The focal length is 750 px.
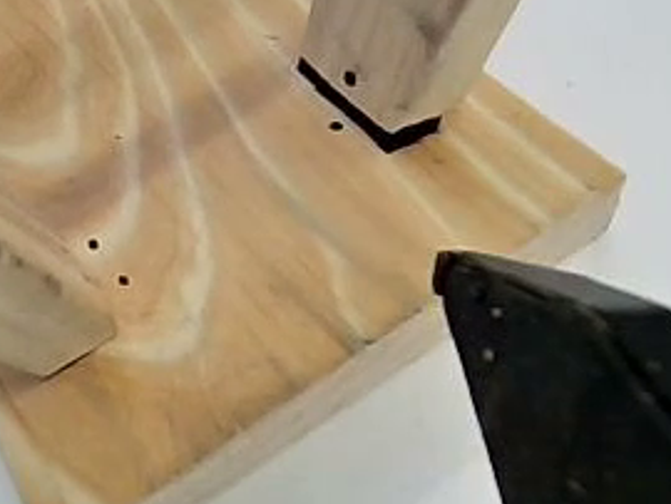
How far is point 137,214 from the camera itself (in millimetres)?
172

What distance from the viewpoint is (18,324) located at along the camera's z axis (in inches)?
4.95

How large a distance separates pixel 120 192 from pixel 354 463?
80 millimetres

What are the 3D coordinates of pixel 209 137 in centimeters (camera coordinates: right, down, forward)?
(-3.1, -2.8, 18.4)

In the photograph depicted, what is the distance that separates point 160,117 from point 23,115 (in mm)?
41

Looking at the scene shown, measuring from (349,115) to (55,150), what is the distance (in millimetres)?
76

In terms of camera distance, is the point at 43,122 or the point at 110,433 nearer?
the point at 110,433

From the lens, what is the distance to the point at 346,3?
0.161 metres

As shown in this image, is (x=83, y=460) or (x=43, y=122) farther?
(x=43, y=122)

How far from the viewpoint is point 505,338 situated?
0.092m

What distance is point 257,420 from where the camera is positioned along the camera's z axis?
0.146m

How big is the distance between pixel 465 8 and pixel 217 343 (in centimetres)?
7.9

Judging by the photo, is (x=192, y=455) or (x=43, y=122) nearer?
(x=192, y=455)

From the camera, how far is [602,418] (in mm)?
74

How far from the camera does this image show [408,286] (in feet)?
0.529

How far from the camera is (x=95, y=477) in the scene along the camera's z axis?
140 millimetres

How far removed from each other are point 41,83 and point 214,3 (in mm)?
55

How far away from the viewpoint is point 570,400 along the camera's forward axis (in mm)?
79

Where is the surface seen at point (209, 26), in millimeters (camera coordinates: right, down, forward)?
(-35, -64, 207)

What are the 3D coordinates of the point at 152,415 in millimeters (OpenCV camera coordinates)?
(-36, 32, 146)

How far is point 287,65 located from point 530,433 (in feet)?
0.433
